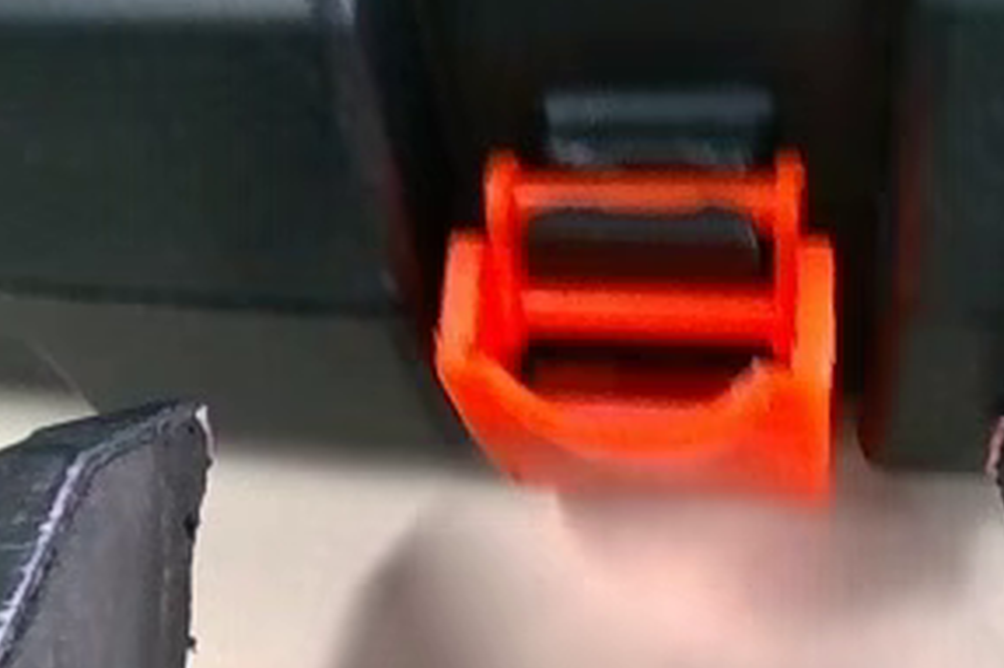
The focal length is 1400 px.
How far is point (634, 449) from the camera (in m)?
0.101
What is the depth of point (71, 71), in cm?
10.0
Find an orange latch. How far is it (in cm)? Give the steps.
Location: (655, 365)
Edge pixels: (439, 327), (834, 327)
Apparent size = 834 − 439 = 395 px
Physical size ≈ 2.8 cm
Depth = focal length × physical size ÷ apparent size = 1400 × 2.8 ÷ 395 = 9.9 cm
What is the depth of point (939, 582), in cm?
12.0
